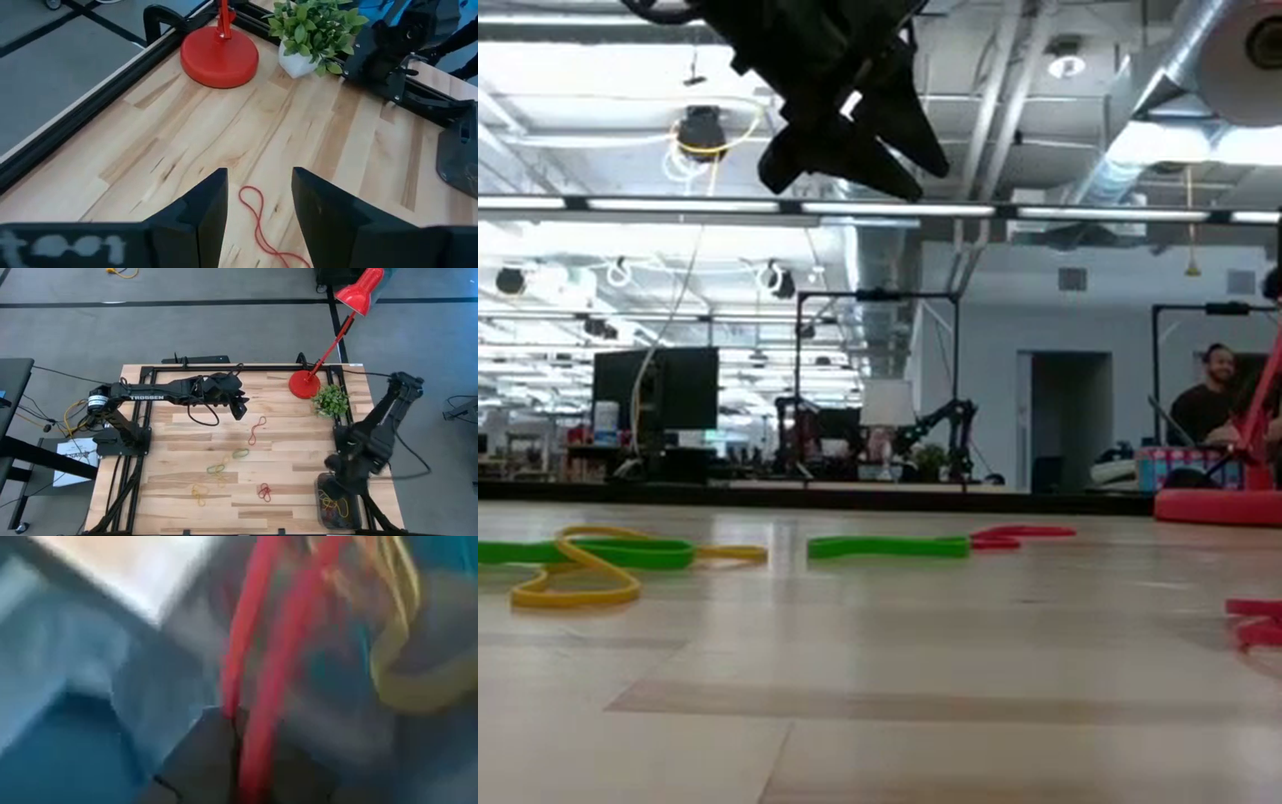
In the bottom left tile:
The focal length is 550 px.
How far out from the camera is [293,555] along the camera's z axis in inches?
9.88

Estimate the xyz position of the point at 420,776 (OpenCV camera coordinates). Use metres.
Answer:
(0.093, 0.054, 0.301)

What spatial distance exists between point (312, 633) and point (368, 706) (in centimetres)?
5.0

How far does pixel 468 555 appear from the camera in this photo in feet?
0.747

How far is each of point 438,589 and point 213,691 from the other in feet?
0.448

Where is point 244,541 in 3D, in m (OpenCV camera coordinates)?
(0.002, -0.060, 0.256)

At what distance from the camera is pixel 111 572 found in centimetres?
29.5

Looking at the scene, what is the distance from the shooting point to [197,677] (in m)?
0.319

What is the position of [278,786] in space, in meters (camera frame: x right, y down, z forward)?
(0.005, 0.015, 0.075)

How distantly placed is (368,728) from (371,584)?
88 millimetres

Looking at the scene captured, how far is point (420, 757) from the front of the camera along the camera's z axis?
0.970 ft

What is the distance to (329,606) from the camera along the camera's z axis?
10.43 inches

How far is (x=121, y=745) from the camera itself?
881 mm

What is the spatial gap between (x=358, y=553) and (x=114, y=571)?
130 mm

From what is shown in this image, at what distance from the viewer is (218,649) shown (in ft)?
0.990

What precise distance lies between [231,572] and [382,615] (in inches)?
2.85

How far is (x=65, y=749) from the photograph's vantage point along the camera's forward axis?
3.063 feet

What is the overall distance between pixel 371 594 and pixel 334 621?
2.4 cm
